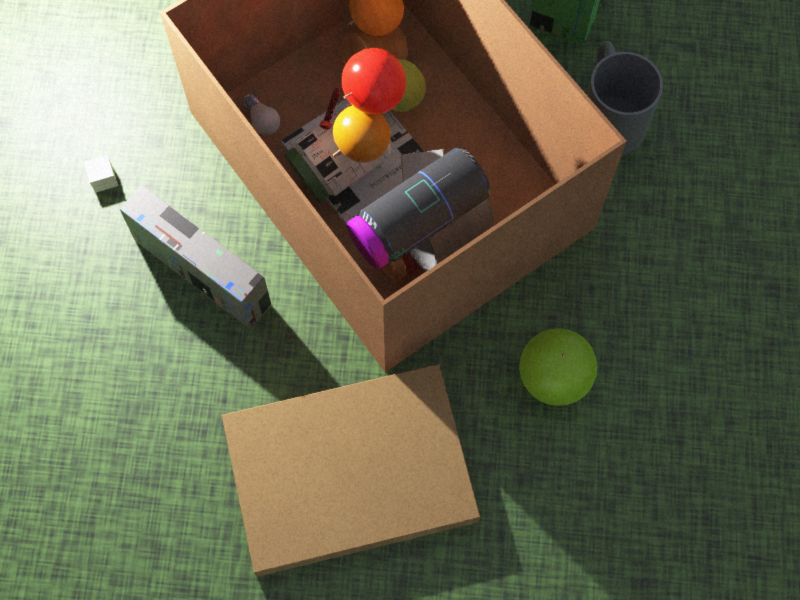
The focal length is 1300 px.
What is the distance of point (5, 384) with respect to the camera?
144.5 centimetres

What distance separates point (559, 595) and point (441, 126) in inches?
22.14

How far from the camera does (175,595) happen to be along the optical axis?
1367mm

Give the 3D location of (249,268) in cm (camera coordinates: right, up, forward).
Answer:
(-16.1, 3.4, 139.7)

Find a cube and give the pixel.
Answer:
(100, 173)

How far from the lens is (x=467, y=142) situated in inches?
60.88

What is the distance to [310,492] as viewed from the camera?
137.5cm

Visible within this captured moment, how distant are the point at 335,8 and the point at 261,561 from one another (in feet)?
2.169

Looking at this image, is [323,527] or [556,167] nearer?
[323,527]

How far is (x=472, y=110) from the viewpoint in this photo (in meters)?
1.561

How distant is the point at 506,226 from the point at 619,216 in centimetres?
27.7

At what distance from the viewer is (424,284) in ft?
4.176

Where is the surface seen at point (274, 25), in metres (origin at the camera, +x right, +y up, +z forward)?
(-0.146, 0.318, 1.510)

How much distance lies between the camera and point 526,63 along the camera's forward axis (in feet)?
4.583

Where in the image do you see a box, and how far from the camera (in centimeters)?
(349, 470), 138.3 centimeters

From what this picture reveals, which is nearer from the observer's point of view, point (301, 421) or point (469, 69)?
point (301, 421)

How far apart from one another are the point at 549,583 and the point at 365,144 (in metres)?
0.503

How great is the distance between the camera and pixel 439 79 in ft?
5.169

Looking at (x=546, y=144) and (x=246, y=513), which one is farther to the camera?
(x=546, y=144)
